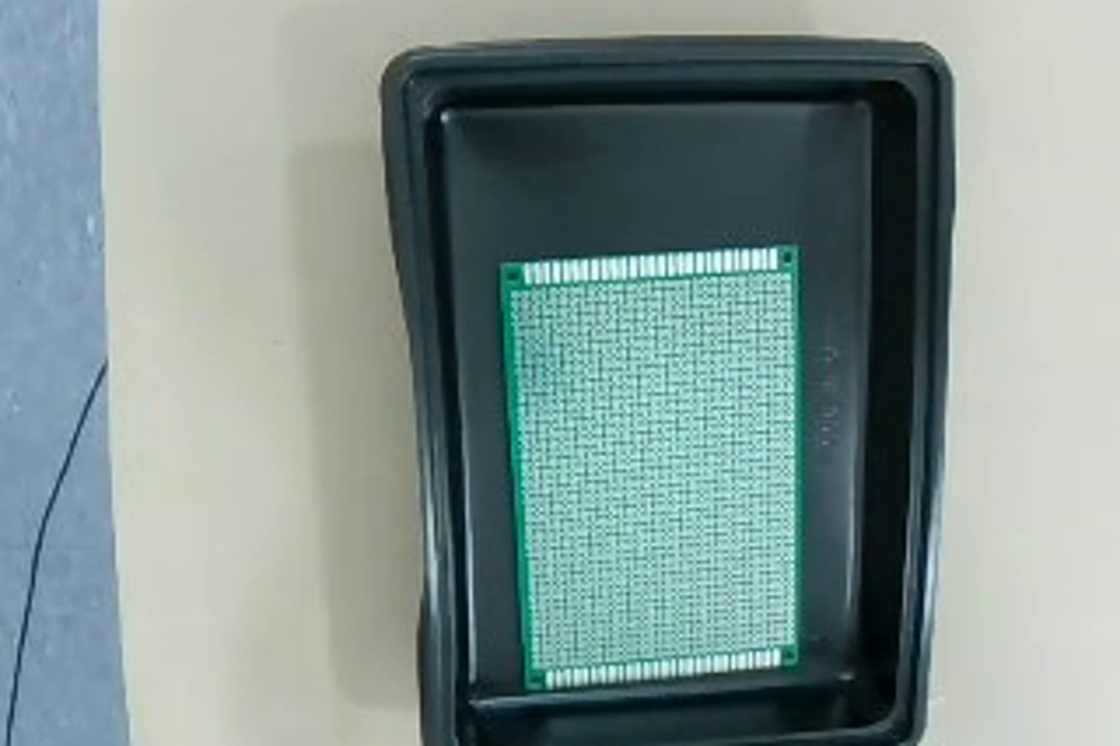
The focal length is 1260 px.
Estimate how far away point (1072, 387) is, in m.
0.328
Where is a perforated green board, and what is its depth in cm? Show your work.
Location: (652, 362)
Opposite edges: (512, 477), (798, 460)
Size in pixels = √((798 − 512)² + (477 − 460)²) = 287 px
Actual size ≈ 7.9 cm
Depth = focal length × actual size / size in pixels = 1260 × 7.9 / 287 = 34.7 cm
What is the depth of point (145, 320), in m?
0.326
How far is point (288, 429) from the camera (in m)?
0.334
